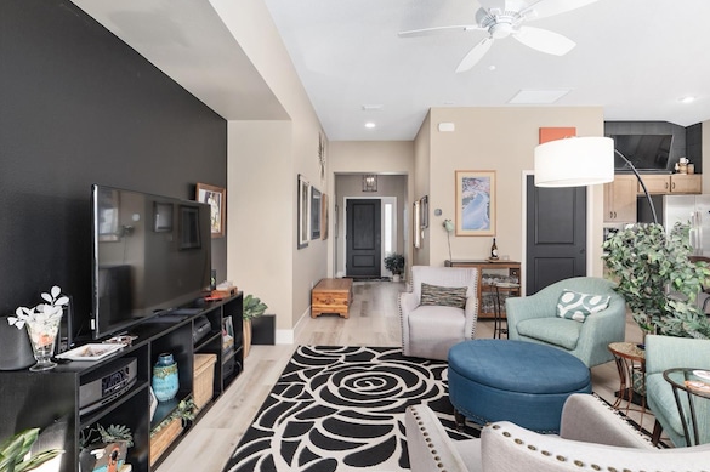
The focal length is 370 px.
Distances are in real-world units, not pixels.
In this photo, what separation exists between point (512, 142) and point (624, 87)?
136cm

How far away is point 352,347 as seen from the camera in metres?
3.74

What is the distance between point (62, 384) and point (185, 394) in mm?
971

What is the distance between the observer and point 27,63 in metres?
1.61

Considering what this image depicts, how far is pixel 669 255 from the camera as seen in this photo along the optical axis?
7.75ft

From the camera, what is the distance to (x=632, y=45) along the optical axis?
3272 millimetres

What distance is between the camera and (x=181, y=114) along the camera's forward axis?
290 centimetres

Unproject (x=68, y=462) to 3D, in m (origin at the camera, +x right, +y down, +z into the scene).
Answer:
(-1.05, 0.83, 1.39)

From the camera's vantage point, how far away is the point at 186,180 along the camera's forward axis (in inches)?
120

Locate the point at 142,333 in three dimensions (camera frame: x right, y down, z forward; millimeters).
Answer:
(-1097, 501, 1935)

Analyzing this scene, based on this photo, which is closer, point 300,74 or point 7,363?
point 7,363

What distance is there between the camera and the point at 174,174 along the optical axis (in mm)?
2836

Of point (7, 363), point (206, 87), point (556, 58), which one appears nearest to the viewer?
point (7, 363)

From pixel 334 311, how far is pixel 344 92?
283cm

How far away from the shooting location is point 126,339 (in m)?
1.80

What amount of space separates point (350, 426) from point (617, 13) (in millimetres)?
3615

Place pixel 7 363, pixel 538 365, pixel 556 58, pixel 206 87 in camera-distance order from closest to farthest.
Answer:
pixel 7 363
pixel 538 365
pixel 206 87
pixel 556 58

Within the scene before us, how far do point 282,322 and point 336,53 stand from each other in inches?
109

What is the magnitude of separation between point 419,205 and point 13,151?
5299 millimetres

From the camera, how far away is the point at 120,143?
87.4 inches

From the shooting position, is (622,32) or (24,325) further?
(622,32)

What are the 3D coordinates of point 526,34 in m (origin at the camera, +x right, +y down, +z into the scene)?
(1.16, -1.37, 2.42)
